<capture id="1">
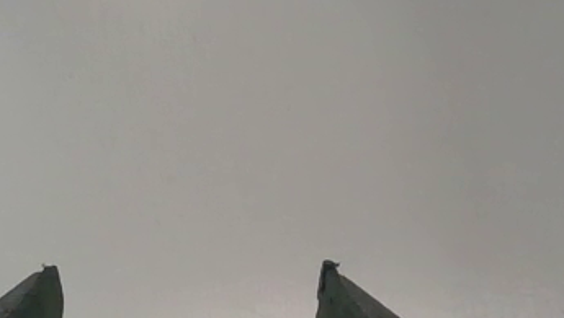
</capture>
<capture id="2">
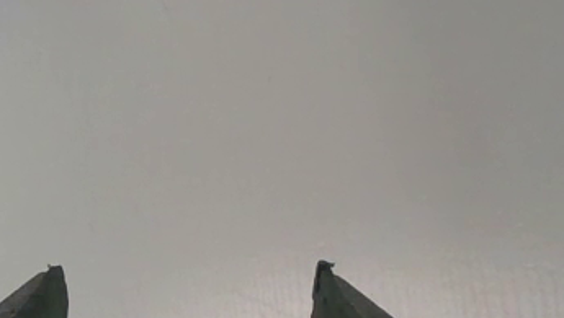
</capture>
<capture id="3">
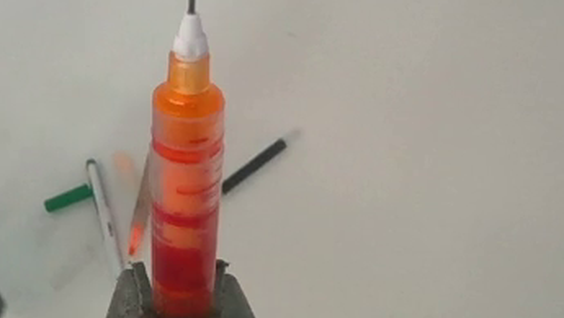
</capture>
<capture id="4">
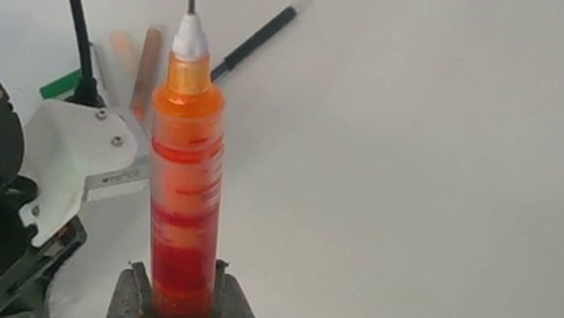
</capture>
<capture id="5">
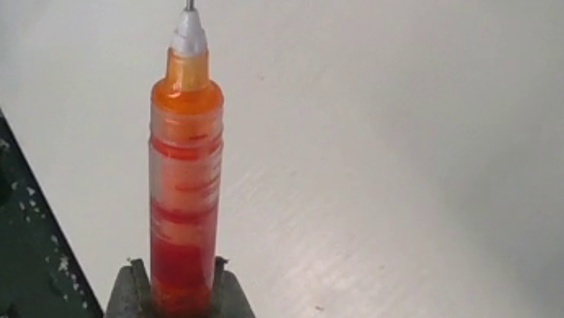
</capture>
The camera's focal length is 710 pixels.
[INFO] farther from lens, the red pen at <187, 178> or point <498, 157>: Point <498, 157>
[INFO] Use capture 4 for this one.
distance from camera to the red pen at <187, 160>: 90 mm
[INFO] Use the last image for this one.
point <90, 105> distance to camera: 308 mm
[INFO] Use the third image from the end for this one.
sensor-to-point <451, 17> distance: 648 mm
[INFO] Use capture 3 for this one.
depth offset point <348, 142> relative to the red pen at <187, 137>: 483 mm
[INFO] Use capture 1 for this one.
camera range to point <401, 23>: 310 mm
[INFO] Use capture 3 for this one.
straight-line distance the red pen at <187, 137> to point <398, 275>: 419 mm
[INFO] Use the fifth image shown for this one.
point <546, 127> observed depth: 205 mm
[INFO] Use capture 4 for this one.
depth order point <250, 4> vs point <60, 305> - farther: Point <250, 4>
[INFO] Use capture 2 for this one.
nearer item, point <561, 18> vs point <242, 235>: Point <561, 18>
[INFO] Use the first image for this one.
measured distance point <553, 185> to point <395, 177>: 63 mm
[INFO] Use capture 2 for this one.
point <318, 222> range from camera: 313 mm
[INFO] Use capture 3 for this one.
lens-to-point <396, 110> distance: 588 mm
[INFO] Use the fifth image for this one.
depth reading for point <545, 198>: 202 mm
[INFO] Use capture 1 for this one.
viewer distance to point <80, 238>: 389 mm
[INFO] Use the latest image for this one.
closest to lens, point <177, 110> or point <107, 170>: Point <177, 110>
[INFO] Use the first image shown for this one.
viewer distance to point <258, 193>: 344 mm
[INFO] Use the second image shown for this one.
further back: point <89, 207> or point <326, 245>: Point <89, 207>
